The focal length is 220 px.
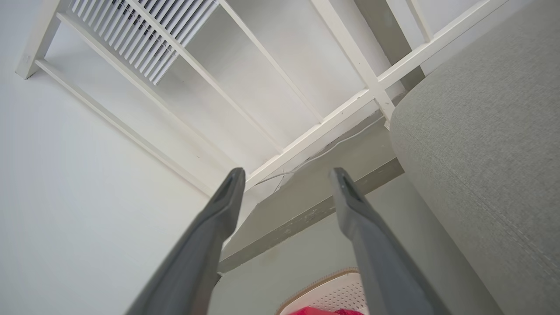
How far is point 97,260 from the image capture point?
2.515 feet

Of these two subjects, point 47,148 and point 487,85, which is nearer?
point 487,85

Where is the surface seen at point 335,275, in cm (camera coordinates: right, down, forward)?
(11.7, 25.0, 44.7)

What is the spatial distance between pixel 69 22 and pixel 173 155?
527mm

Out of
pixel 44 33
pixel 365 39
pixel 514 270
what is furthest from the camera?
pixel 365 39

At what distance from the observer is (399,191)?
2.105ft

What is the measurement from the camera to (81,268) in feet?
2.426

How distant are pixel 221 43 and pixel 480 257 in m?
0.953

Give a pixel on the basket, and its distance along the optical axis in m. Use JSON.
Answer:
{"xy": [332, 292], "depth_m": 0.465}

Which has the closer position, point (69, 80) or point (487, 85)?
point (487, 85)

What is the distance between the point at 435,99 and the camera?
0.324 m

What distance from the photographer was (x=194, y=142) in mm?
945

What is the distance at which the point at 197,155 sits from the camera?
3.137 feet

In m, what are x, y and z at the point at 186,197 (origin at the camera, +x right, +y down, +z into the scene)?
(-0.405, 0.175, 0.925)

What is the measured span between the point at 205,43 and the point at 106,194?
691 millimetres

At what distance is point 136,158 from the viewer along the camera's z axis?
0.836m

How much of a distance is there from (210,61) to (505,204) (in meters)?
0.961

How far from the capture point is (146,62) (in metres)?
0.732
